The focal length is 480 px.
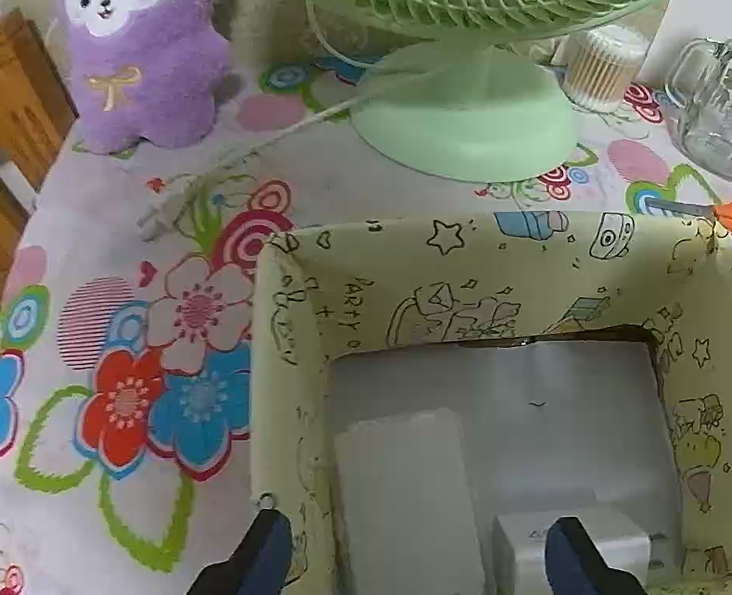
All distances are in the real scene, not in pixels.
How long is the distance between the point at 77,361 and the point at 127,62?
7.98 inches

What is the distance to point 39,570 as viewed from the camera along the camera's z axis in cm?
19.0

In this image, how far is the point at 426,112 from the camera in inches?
12.65

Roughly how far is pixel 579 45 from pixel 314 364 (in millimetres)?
339

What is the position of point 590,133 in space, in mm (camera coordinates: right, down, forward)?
(175, -142, 347)

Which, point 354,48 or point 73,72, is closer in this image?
point 73,72

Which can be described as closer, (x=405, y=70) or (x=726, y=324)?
(x=726, y=324)

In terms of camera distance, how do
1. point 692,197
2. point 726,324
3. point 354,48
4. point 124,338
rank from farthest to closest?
point 354,48 → point 692,197 → point 124,338 → point 726,324

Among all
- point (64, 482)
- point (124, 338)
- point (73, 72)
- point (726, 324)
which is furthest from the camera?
point (73, 72)

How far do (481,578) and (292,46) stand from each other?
425mm

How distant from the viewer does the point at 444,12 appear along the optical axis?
0.622 ft

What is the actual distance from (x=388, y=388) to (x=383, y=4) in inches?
7.23

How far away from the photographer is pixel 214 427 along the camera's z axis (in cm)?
23.1

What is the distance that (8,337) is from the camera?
26.8 cm

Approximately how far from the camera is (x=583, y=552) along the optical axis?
84 millimetres

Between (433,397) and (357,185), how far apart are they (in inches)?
6.12

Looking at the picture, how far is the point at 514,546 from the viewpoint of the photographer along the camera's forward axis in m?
0.150

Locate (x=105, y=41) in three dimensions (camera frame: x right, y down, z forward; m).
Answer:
(-0.181, -0.187, 0.264)

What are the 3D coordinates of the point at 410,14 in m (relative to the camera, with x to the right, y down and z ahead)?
(0.017, -0.135, 0.197)

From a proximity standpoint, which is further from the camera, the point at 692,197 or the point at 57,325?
the point at 692,197

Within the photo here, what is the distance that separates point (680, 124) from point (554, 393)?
0.968 feet

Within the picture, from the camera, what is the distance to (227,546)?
199 millimetres

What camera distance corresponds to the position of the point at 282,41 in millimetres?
385
